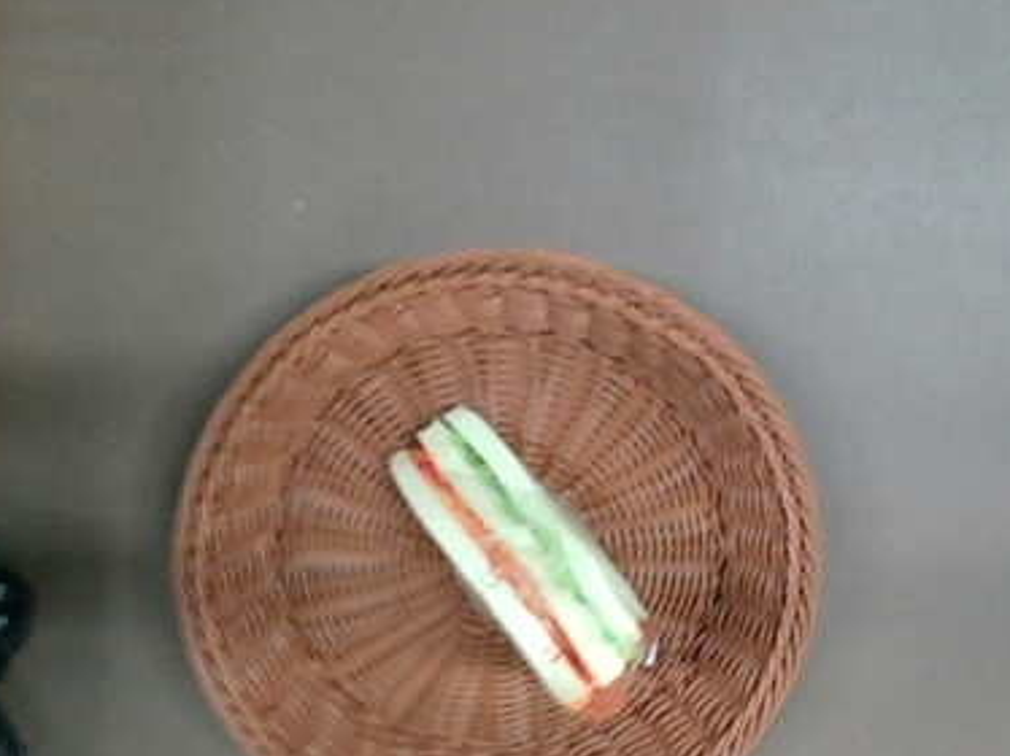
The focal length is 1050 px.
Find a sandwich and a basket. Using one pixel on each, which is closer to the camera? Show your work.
Sandwich: pixel (519, 560), depth ≈ 43.8 cm
Basket: pixel (303, 711), depth ≈ 50.9 cm
Depths: 43.8 < 50.9
Answer: sandwich
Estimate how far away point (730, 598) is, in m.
0.525
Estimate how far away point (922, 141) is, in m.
0.504
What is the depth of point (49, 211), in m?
0.478
